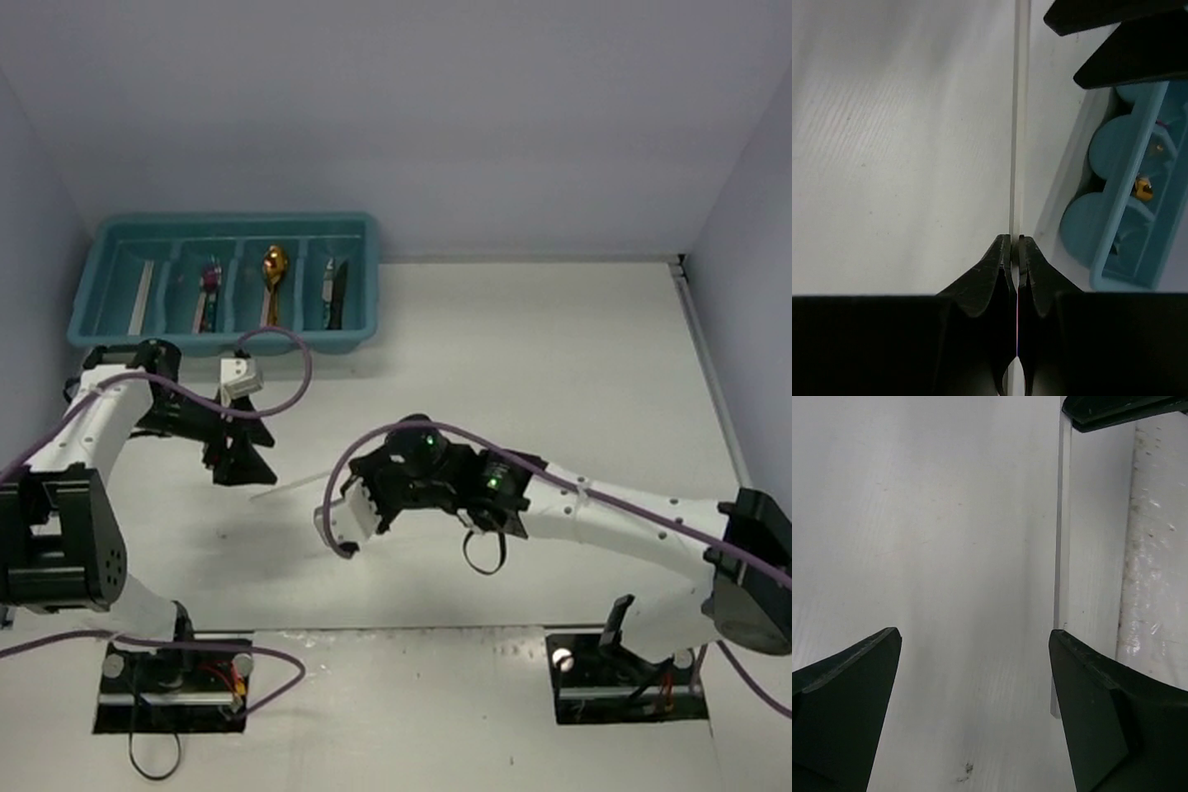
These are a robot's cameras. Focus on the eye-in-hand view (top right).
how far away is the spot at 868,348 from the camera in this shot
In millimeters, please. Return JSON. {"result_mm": 32}
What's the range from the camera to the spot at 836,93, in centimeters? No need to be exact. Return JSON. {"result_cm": 23}
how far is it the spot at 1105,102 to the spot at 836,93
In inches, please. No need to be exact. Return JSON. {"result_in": 15}
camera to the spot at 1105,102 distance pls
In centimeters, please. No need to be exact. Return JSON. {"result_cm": 49}
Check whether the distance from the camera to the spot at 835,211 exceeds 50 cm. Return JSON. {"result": false}
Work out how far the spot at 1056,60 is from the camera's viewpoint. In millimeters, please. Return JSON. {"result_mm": 386}
